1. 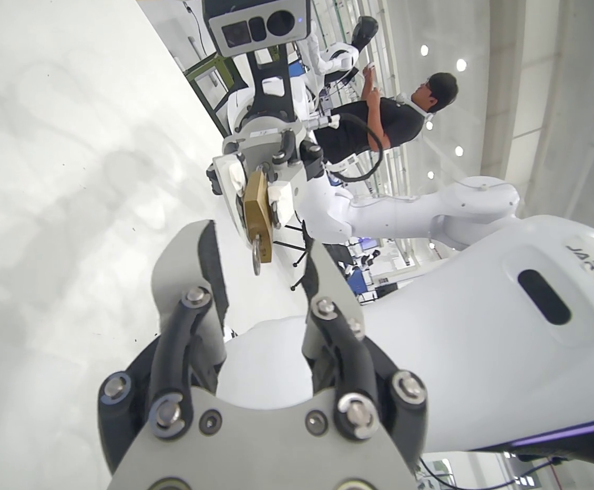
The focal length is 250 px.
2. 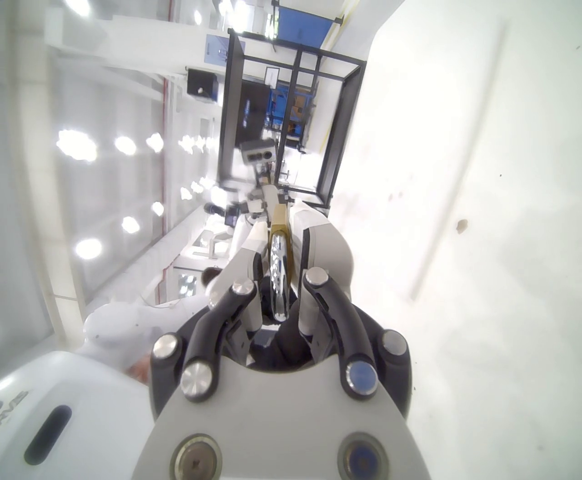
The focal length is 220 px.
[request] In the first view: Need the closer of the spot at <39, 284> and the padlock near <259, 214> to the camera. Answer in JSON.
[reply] {"value": "padlock near <259, 214>"}
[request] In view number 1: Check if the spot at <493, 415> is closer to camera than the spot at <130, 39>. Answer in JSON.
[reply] {"value": true}
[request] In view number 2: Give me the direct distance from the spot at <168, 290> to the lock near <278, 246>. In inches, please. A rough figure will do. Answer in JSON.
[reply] {"value_in": 219}
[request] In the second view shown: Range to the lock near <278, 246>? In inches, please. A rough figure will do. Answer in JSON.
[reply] {"value_in": 4}
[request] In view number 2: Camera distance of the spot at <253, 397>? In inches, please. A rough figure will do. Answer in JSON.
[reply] {"value_in": 2}
